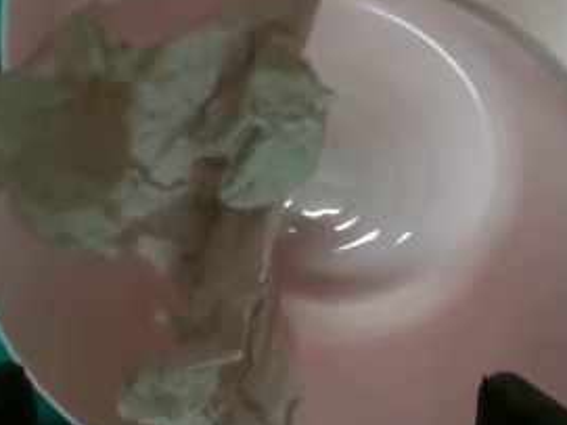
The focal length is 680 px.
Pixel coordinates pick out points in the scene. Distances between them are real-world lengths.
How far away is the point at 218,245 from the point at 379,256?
49 millimetres

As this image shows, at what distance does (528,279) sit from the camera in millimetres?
147

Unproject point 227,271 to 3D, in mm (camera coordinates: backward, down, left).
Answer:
(-135, 11, 11)

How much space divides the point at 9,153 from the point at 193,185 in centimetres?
3.8

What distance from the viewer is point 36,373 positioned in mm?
141

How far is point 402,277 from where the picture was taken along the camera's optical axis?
0.564 ft

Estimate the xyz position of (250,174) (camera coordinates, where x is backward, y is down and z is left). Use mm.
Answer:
(-104, -6, 5)

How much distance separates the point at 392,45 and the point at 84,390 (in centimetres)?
9.9

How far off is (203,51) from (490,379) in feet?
0.200

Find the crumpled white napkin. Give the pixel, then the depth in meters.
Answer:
[162,158], 0.114 meters

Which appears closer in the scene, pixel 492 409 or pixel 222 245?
pixel 492 409

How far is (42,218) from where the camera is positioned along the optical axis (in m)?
0.098

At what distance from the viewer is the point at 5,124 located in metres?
0.097

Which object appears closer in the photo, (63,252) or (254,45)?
(254,45)

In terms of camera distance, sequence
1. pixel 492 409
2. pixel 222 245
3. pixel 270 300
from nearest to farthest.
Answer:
1. pixel 492 409
2. pixel 222 245
3. pixel 270 300

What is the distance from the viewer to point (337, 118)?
0.505 ft

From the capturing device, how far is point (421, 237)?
0.166 meters

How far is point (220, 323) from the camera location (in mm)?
127
